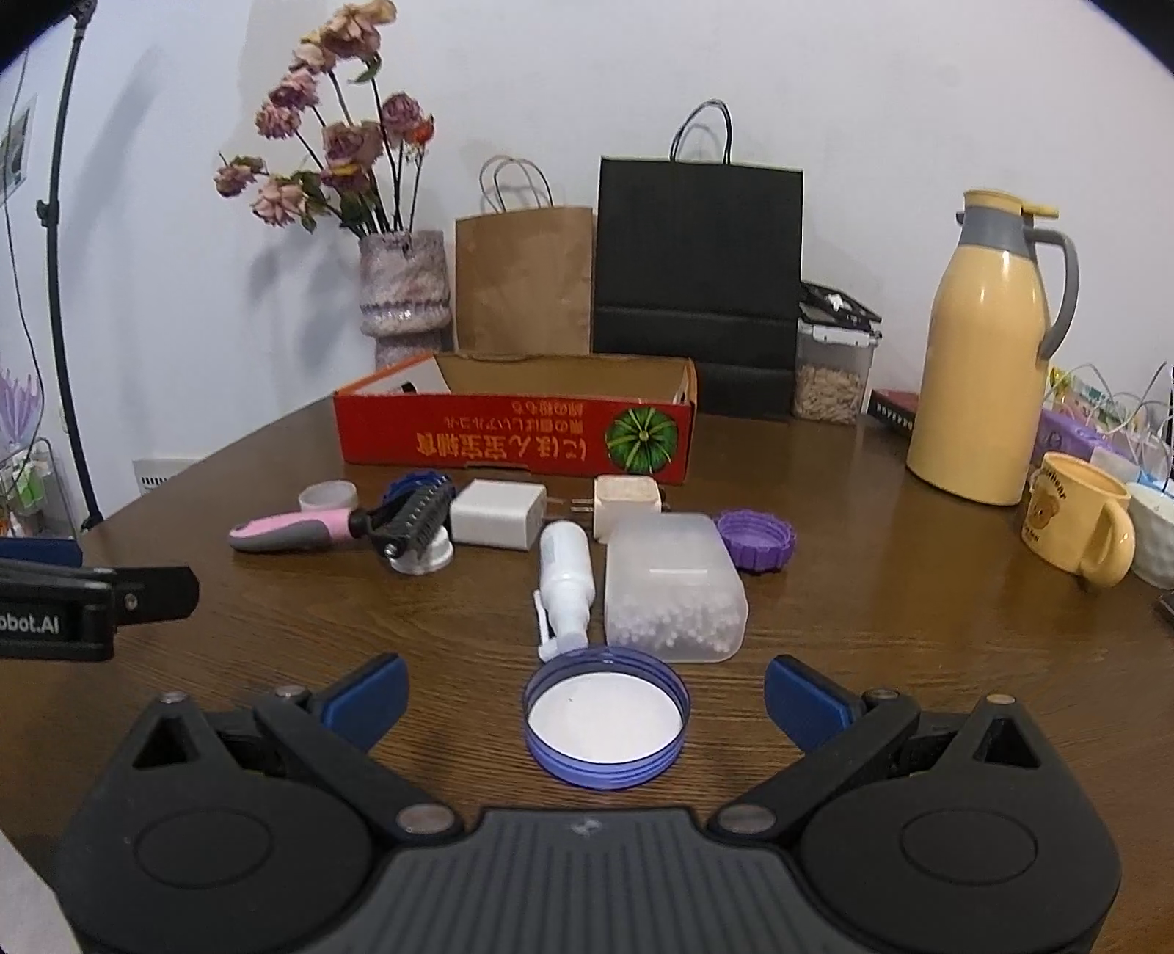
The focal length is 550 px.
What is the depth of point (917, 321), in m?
0.66
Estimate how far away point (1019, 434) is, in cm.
39.7
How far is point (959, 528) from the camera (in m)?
0.39
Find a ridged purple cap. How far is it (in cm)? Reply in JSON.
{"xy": [755, 540], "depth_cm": 32.4}
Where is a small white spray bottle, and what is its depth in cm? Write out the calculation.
Location: (563, 580)
Endpoints: (534, 592), (594, 587)
Apparent size = √((594 − 534)² + (592 − 587)²) = 60 px
Physical size ≈ 3.1 cm
Depth = focal length × physical size / apparent size = 550 × 3.1 / 60 = 28.4 cm
